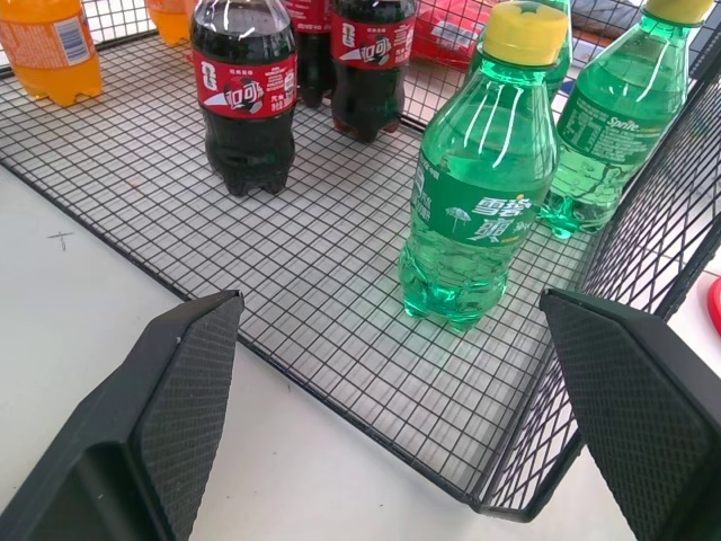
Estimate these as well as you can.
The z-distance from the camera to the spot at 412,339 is 26.0 cm.
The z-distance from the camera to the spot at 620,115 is 26.1 cm.
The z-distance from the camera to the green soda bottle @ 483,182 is 19.0 cm.
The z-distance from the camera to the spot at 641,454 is 6.8 cm.
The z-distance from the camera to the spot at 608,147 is 27.4 cm.
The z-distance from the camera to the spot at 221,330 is 8.9 cm.
